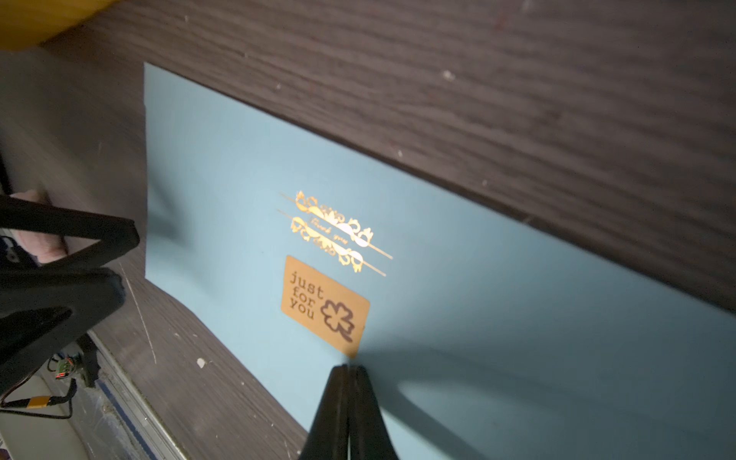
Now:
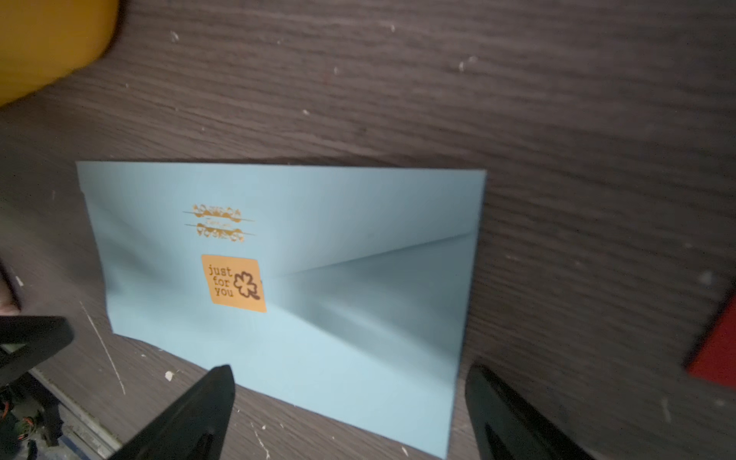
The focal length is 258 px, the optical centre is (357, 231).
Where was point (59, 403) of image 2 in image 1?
[97, 350]
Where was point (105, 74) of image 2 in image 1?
[161, 2]
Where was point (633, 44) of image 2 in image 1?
out of view
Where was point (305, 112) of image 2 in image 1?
[447, 74]
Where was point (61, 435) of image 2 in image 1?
[97, 378]
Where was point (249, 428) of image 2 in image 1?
[281, 445]
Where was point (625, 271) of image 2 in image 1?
out of view
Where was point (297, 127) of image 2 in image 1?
[426, 99]
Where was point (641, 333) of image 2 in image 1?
out of view
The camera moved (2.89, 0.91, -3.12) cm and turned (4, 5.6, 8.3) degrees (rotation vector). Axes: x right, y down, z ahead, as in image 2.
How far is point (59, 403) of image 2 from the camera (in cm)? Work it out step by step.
Same point in image 1: (97, 350)
Lens distortion: small, but non-square pixels can throw off triangulation
Depth by eye: about 27.1 cm
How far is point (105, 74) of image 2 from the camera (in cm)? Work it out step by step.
Same point in image 1: (161, 2)
Lens distortion: small, but non-square pixels can throw off triangulation
Depth by eye: about 12.8 cm
